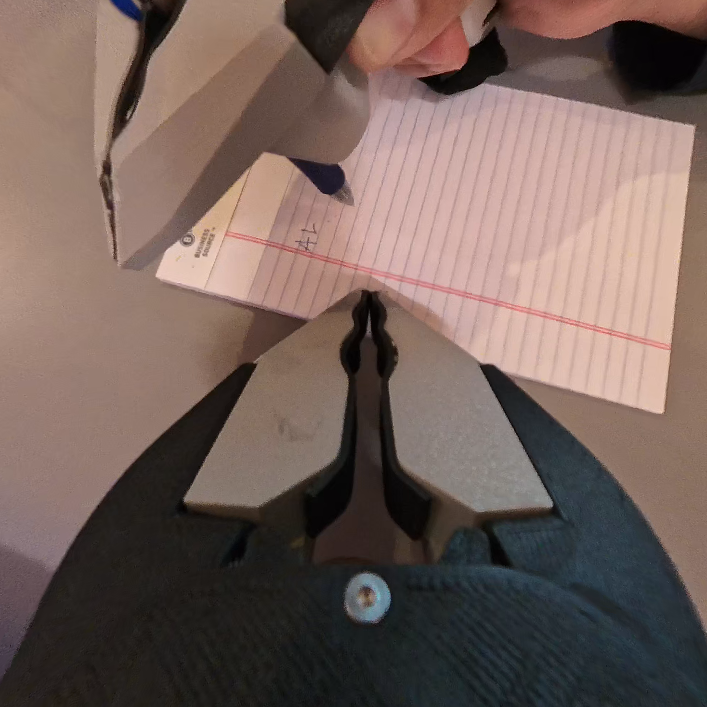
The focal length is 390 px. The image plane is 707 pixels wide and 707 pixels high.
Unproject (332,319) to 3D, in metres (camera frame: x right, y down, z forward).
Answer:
(-0.006, -0.010, 0.113)

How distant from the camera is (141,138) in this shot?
7.5cm

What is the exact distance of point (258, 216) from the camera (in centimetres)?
16.7

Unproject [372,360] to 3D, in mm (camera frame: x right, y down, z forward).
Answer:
(8, 2, 154)

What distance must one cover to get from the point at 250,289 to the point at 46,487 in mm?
107

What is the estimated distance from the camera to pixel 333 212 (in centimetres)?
16.5

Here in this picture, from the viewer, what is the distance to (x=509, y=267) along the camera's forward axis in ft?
0.51

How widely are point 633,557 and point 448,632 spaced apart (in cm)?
3.2

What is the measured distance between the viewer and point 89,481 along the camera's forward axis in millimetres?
156

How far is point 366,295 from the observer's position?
125 millimetres

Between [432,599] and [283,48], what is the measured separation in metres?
0.09

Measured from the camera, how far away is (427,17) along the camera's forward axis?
0.08 metres

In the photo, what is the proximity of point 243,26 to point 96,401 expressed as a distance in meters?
0.15

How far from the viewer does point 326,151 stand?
0.11 m

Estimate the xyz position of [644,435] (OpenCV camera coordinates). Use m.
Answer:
(0.110, 0.030, 0.143)

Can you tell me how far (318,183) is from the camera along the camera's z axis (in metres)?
0.13

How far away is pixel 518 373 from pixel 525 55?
152 mm

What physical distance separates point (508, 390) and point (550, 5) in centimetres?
12.7
